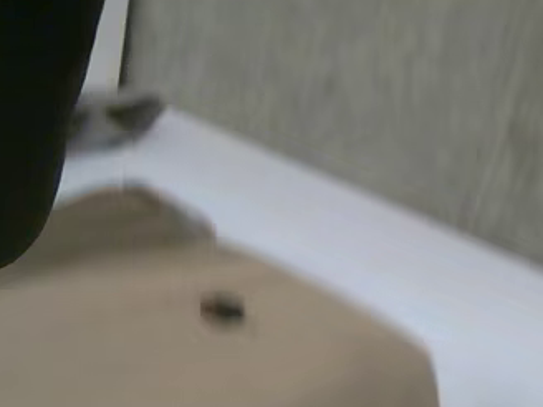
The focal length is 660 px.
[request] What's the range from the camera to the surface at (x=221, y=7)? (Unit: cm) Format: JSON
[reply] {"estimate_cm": 83.7}
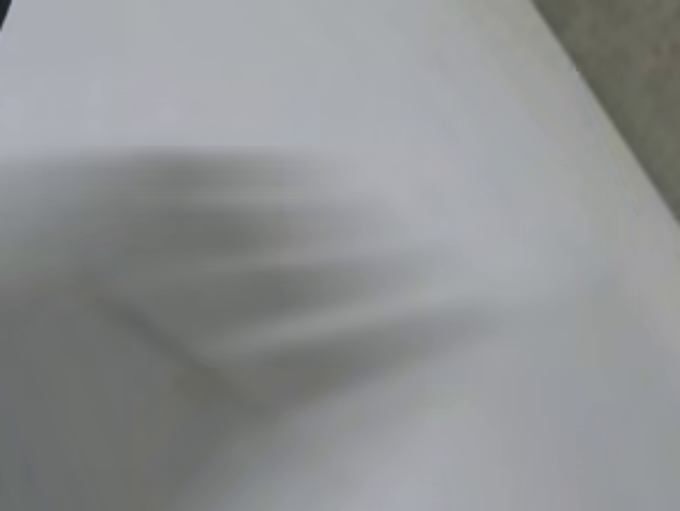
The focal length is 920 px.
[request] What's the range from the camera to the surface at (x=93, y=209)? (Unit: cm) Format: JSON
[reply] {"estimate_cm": 22.6}
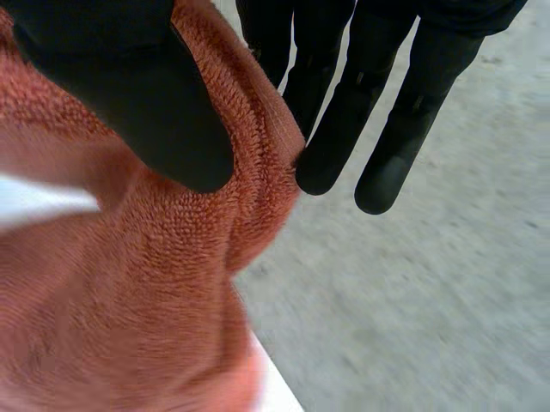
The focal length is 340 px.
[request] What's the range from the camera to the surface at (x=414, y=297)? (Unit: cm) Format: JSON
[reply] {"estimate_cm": 51.2}
